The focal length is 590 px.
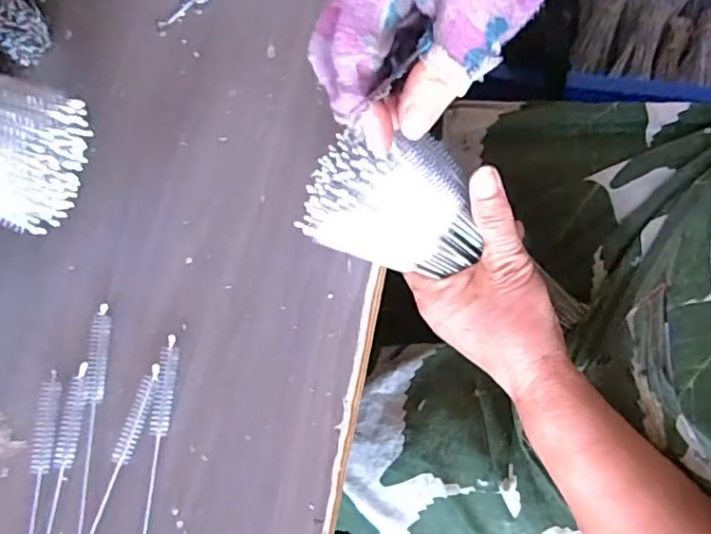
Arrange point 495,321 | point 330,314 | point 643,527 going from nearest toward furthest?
point 643,527, point 495,321, point 330,314

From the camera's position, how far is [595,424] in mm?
289

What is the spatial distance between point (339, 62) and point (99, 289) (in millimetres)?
203

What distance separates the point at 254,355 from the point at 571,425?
17.7cm

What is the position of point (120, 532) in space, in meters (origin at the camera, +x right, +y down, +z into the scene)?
(-0.123, 0.140, 0.303)

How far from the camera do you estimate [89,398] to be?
33.4cm

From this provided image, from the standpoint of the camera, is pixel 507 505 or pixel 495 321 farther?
pixel 507 505

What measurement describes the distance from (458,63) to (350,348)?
0.157m

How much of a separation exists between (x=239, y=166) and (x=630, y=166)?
0.886 ft

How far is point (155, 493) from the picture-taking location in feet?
1.018

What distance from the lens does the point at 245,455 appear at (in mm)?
315

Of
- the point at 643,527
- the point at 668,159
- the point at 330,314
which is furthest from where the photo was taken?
the point at 668,159

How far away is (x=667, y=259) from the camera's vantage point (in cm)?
34.1

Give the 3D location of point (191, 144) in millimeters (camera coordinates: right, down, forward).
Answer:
(-104, -75, 402)

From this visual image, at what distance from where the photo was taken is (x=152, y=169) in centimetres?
39.6

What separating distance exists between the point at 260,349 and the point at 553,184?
0.255m

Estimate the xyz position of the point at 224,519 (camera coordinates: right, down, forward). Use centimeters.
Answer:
(-6.9, 13.4, 30.3)

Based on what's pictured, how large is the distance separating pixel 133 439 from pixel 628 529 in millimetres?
261

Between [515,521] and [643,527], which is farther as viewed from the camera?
[515,521]

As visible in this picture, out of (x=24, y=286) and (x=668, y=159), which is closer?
(x=24, y=286)

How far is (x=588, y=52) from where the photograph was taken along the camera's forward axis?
795 mm

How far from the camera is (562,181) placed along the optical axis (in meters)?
0.448

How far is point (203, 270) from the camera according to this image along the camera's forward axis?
14.34 inches
